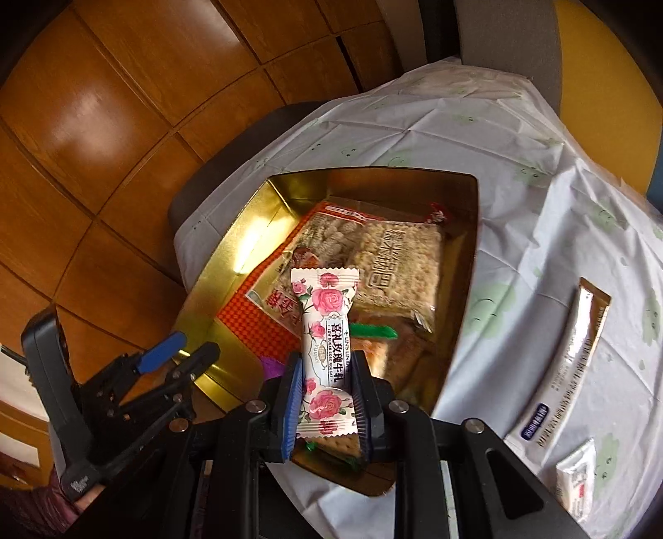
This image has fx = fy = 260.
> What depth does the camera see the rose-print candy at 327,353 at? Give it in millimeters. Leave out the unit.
111
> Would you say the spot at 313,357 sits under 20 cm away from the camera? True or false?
True
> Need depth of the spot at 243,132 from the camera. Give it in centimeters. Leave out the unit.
69.5
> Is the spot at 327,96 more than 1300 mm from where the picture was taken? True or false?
False
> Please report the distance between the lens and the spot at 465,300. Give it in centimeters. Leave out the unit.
14.8
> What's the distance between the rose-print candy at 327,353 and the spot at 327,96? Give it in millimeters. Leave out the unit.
1116
